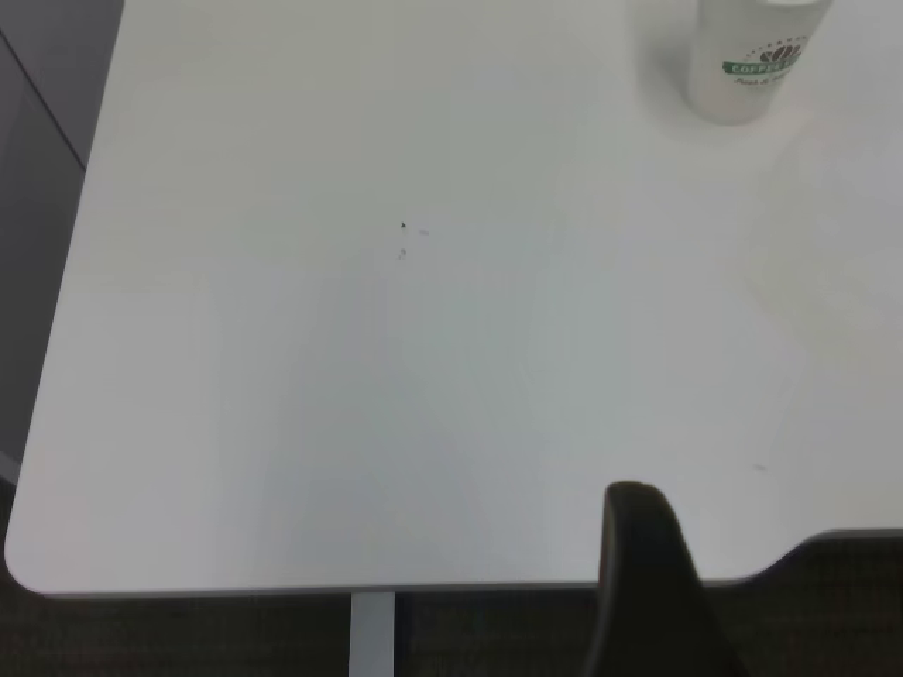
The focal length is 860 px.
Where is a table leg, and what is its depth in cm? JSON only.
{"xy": [371, 648], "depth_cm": 118.3}
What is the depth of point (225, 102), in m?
0.61
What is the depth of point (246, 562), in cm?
47.2
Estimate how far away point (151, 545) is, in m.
0.48
